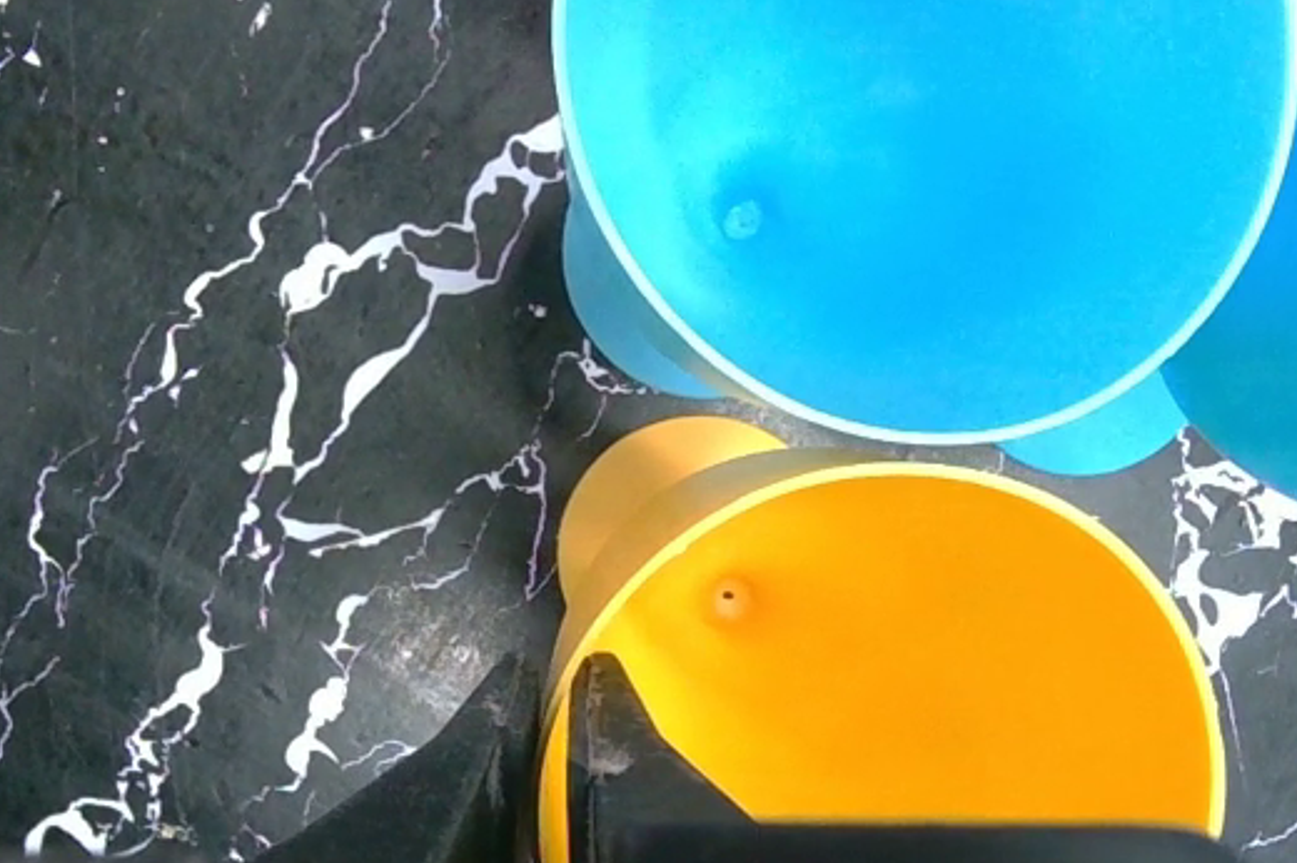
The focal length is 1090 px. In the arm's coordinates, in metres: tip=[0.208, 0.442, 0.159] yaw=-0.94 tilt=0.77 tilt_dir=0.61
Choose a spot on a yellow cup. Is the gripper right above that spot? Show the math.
Yellow cup: at (904, 644)
Spot straight below the gripper: (563, 567)
Error right in the picture ~ 0.058 m
Error up in the picture ~ -0.002 m
Picture right, in the arm's axes = (cos(yaw), sin(yaw)) = (cos(-0.94), sin(-0.94)) = (0.590, -0.808)
Picture up, in the arm's axes = (-sin(yaw), cos(yaw)) = (0.808, 0.590)
Move = error right * picture right + error up * picture up = 0.058 * (0.590, -0.808) + (-0.002) * (0.808, 0.590) = (0.033, -0.048) m
Target = tip + move = (0.208, 0.442) + (0.033, -0.048) = (0.241, 0.394) m
Length of the move = sqrt(0.033**2 + (-0.048)**2) = 0.058 m
Lined up (within 0.02 m)? 0.058 >= 0.02, so no
